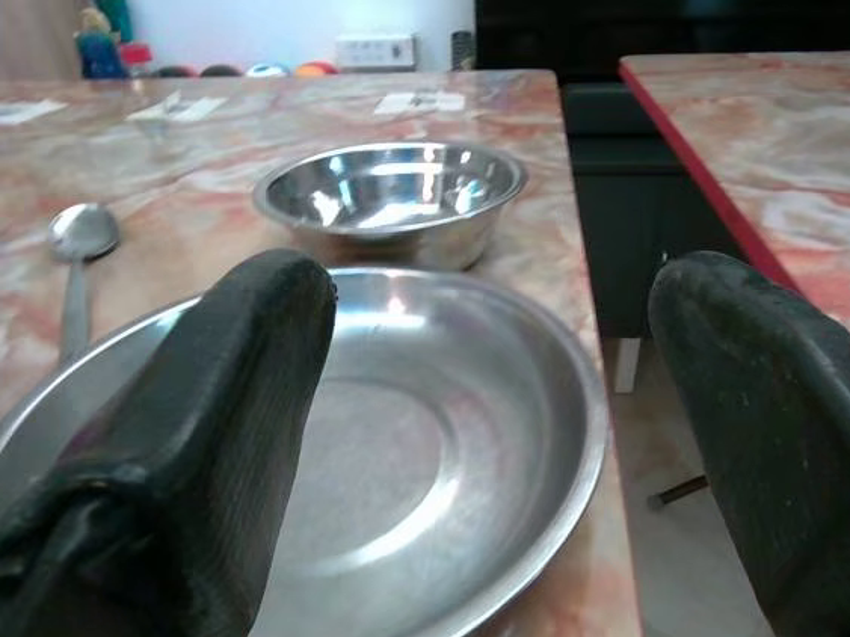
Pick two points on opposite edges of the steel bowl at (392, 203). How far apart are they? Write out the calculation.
Real size ≈ 12.9 cm
Endpoints: (254, 198), (500, 208)
Size in pixels = √((500 - 254)² + (208 - 198)²) = 246 px
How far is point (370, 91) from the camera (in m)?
0.765
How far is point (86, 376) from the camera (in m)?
0.222
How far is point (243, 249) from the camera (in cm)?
37.5
